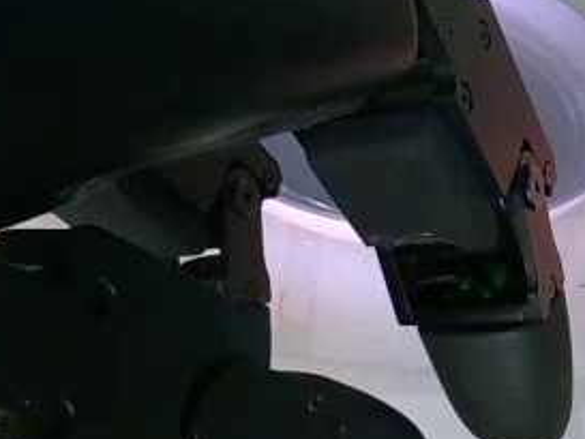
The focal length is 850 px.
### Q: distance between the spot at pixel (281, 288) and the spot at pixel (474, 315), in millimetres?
Approx. 173 mm

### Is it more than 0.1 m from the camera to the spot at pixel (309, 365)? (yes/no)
Yes

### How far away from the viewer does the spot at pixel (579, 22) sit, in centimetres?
Approx. 36.7 cm

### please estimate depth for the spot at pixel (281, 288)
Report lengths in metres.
Approx. 0.298 m

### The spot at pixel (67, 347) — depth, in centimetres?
Approx. 9.3 cm

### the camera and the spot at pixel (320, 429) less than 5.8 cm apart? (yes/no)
No

